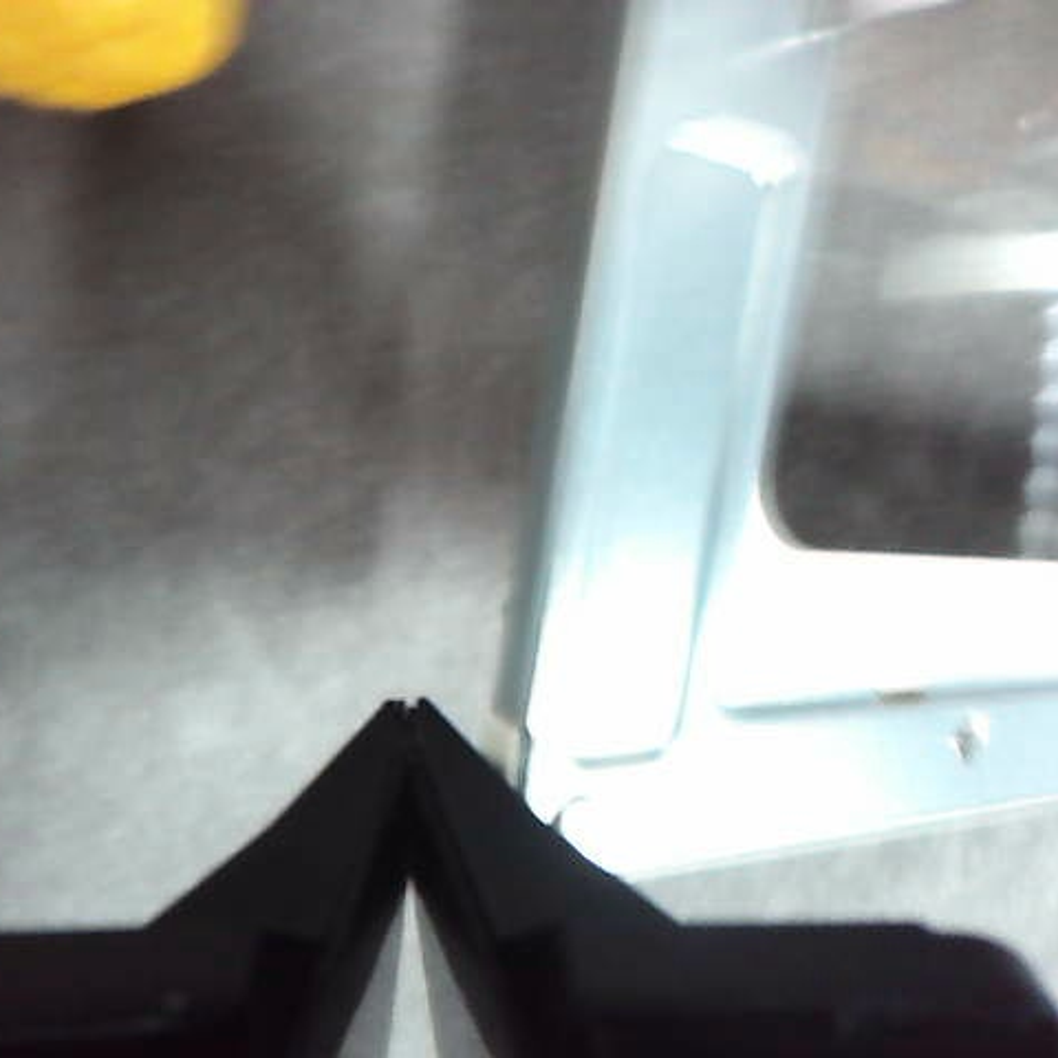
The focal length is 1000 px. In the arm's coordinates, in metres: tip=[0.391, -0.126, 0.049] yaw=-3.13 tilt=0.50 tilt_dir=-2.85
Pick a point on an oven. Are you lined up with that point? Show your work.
Oven: at (721, 664)
Where the gripper would land: (290, 666)
Offset right in the picture ~ 0.049 m
Offset up in the picture ~ 0.005 m
Picture right, in the arm's axes = (cos(yaw), sin(yaw)) = (cos(-3.13), sin(-3.13)) = (-1.000, -0.012)
Picture up, in the arm's axes = (-sin(yaw), cos(yaw)) = (0.012, -1.000)
Move = offset right * picture right + offset up * picture up = 0.049 * (-1.000, -0.012) + 0.005 * (0.012, -1.000) = (-0.049, -0.006) m
Goal = tip + move = (0.391, -0.126) + (-0.049, -0.006) = (0.342, -0.132) m
Length of the move = sqrt((-0.049)**2 + (-0.006)**2) = 0.049 m
Lined up (within 0.02 m)? 0.049 >= 0.02, so no
